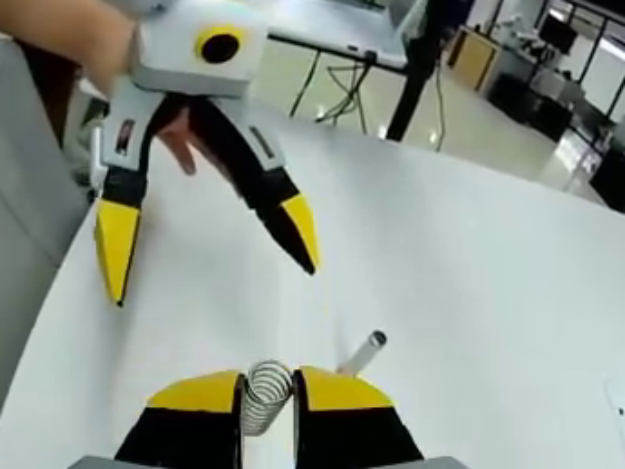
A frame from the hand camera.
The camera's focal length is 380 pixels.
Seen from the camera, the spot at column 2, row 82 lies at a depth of 19.8 centimeters.
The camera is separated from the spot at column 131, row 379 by 21.6 centimeters.
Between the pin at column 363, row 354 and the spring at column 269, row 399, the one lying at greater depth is the pin.
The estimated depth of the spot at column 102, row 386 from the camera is 20.4 centimeters.
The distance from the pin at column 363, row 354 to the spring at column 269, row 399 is 13.3 centimeters.
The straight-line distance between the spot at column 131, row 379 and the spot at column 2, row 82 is 23.7 centimeters.
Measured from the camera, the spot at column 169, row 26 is 16.9 centimeters away.
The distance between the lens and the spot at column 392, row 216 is 44.8 centimeters.
